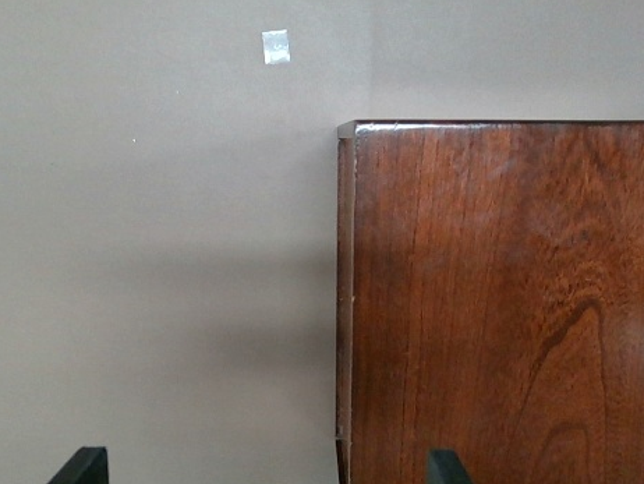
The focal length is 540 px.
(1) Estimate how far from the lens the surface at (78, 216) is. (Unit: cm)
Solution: 54.7 cm
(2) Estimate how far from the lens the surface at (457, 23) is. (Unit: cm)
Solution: 52.6 cm
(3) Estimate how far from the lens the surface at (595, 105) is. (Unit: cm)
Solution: 54.5 cm
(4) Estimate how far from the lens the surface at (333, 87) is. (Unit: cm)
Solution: 53.3 cm
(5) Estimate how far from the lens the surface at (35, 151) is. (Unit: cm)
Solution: 53.4 cm
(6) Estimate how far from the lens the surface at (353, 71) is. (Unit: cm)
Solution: 53.1 cm
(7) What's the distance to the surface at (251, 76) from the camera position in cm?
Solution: 52.9 cm
